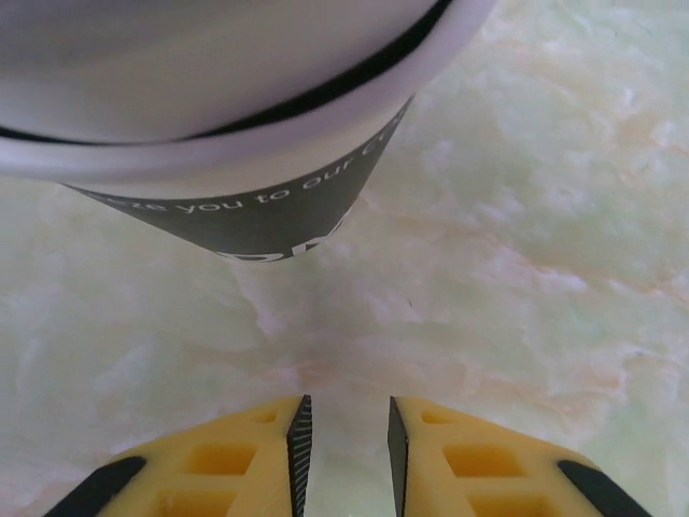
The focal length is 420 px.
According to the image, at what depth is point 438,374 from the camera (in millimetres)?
142

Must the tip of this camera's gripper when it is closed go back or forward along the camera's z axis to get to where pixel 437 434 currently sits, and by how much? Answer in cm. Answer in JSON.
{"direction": "back", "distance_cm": 2.5}

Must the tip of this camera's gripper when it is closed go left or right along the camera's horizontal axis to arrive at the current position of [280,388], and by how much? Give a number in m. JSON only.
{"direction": "left", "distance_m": 0.022}

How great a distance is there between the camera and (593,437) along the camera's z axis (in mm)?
141

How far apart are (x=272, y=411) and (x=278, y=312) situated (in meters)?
0.06

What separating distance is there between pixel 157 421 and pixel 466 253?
0.12m

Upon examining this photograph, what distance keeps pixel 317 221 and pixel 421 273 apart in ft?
0.20

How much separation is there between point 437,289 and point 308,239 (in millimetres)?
53

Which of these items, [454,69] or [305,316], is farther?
[454,69]

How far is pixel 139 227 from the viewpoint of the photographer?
146 mm

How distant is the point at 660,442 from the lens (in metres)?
0.14

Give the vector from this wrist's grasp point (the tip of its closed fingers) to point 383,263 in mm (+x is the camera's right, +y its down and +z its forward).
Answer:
(13, -28, 53)

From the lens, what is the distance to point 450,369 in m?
0.14

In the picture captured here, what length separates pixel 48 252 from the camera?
143mm

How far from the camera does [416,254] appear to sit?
0.492 ft

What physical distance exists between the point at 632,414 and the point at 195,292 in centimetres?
15.5

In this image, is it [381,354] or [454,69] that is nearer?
[381,354]

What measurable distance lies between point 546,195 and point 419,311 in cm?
6.6

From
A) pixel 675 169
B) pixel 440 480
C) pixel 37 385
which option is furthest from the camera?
pixel 675 169

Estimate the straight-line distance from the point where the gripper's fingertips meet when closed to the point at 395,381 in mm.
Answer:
50

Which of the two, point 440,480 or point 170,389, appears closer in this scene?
point 440,480

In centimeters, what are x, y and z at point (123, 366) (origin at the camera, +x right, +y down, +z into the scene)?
(-7.2, 3.5, 13.7)

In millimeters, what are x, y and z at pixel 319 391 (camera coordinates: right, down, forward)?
(-8, 44, 139)

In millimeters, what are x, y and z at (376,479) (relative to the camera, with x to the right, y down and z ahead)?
(10, 71, 134)

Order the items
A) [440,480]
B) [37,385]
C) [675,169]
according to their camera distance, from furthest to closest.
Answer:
[675,169] → [37,385] → [440,480]

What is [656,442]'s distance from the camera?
14.2 centimetres

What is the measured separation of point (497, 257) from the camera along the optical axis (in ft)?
0.50
